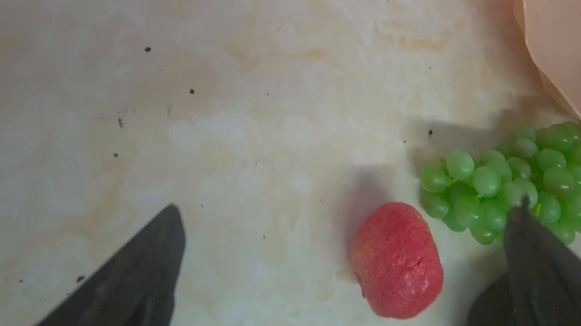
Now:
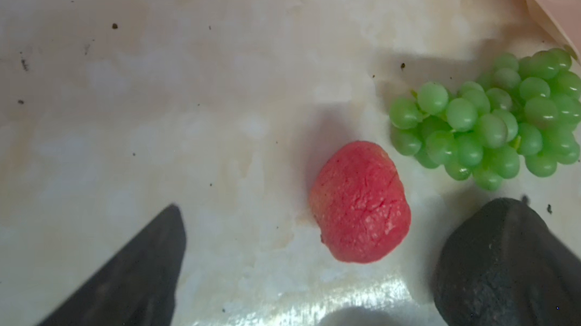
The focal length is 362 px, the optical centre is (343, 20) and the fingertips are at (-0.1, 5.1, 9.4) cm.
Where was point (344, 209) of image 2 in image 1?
[386, 265]
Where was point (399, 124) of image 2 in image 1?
[429, 188]
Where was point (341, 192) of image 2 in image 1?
[382, 249]
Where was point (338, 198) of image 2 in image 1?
[379, 255]
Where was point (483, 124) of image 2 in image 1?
[506, 191]
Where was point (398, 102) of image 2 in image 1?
[428, 166]
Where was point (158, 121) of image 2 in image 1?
[222, 176]
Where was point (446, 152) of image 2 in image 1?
[473, 216]
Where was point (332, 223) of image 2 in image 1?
[374, 278]
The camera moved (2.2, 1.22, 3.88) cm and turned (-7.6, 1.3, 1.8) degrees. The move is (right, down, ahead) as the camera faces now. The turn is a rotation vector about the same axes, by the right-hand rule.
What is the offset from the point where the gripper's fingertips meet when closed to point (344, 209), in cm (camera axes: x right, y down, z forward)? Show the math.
Same point in image 1: (386, 265)
Lens distortion: small
Without the rotation = (386, 265) rotated by (7.6, -1.3, -1.8) degrees = (381, 199)
Parallax in x = 381 − 344 = 37 px
Pixels from centre = 381 − 343 = 38 px
Depth = (focal length × move right − pixels from centre × move ahead) ÷ parallax = (362 × 2.2 − 38 × 3.88) ÷ 37 = (796.4 − 147.44) ÷ 37 = 648.96 ÷ 37 = 17.5 cm
Right of the camera ≈ 0.1 cm
Down from the camera ≈ 8.6 cm
From the fingertips = (right, down, depth) − fingertips = (0.1, 8.6, 17.5) − (-0.1, 5.1, 9.4) = (0.2, 3.5, 8.1) cm
If I closed now, would that point be between the fingertips? no
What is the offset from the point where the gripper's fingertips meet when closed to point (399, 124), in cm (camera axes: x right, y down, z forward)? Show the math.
Same point in image 1: (429, 188)
Lens distortion: small
Without the rotation = (429, 188) rotated by (7.6, -1.3, -1.8) degrees = (421, 130)
Parallax in x = 421 − 399 = 22 px
Pixels from centre = 421 − 343 = 78 px
Depth = (focal length × move right − pixels from centre × move ahead) ÷ parallax = (362 × 2.2 − 78 × 3.88) ÷ 22 = (796.4 − 302.64) ÷ 22 = 493.76 ÷ 22 = 22.4 cm
Right of the camera ≈ 3.5 cm
Down from the camera ≈ 6.0 cm
From the fingertips = (right, down, depth) − fingertips = (3.5, 6.0, 22.4) − (-0.1, 5.1, 9.4) = (3.6, 0.9, 13.0) cm
If I closed now, would that point be between the fingertips? no
